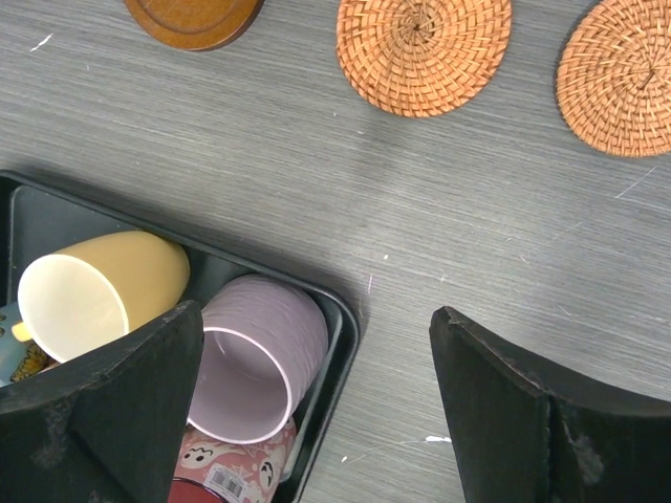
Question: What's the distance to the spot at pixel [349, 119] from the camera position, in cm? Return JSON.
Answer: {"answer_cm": 31.4}

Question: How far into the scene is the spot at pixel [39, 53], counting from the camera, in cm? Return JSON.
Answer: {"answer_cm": 34.5}

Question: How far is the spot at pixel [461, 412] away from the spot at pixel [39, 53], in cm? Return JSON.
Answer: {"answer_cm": 39.9}

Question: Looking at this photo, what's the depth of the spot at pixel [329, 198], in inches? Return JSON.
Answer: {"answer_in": 13.1}

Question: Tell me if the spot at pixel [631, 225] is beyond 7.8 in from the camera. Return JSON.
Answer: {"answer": true}

